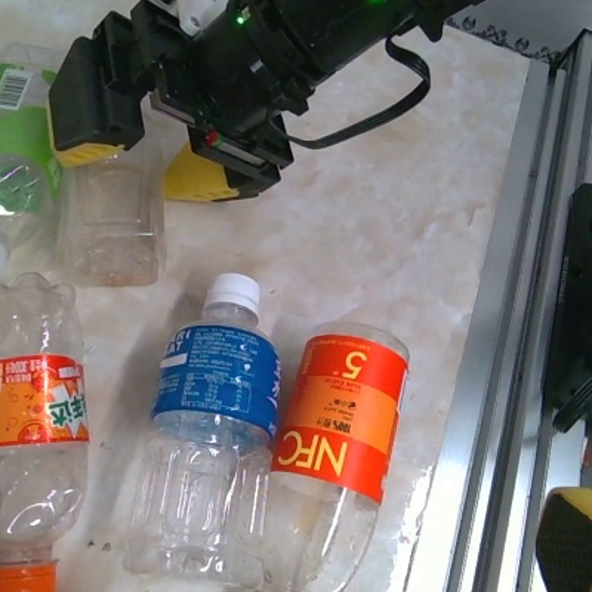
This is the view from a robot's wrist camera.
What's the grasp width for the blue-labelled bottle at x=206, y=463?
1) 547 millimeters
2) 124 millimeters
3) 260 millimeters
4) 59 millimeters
4)

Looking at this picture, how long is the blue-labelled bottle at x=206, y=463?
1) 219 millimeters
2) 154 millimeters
2)

